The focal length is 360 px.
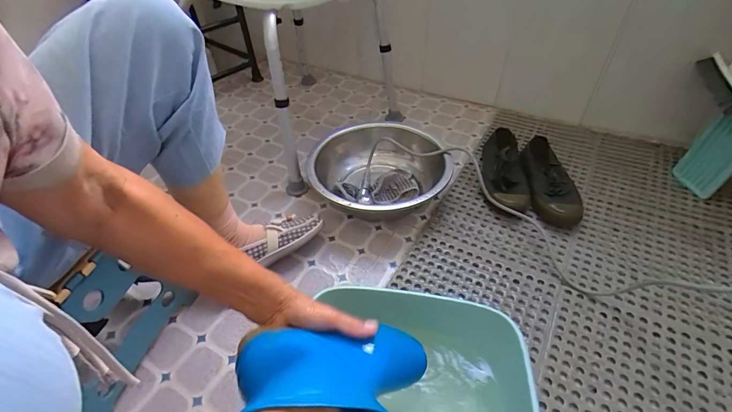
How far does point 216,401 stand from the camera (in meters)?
0.57

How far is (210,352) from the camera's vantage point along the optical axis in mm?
631

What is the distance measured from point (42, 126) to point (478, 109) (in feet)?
3.72

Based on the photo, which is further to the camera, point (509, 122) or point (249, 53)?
point (249, 53)

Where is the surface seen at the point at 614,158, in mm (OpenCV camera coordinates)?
(665, -127, 976)

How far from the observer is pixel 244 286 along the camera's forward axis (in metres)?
0.43

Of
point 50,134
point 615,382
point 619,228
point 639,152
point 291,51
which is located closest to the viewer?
point 50,134

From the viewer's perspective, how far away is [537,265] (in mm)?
724

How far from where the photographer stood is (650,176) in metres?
0.90

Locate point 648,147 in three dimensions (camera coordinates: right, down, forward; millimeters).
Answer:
(773, -159, 999)

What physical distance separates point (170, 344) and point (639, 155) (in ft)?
3.87

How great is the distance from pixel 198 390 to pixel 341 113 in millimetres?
922

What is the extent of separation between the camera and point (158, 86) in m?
0.47

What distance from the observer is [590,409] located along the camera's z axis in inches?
21.04

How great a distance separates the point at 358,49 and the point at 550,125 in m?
0.69

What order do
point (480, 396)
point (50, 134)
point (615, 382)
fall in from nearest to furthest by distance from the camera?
point (50, 134)
point (480, 396)
point (615, 382)

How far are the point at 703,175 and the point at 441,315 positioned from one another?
761 millimetres

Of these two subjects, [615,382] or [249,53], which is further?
[249,53]

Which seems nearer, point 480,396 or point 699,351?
point 480,396

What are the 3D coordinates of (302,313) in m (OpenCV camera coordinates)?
(-0.077, 0.129, 0.440)

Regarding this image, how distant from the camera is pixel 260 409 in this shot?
29.1 centimetres

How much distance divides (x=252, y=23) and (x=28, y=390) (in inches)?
57.05

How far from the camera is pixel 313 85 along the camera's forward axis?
1.38 m
